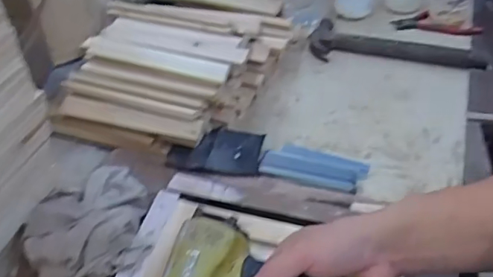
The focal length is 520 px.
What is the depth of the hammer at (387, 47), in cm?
83.5
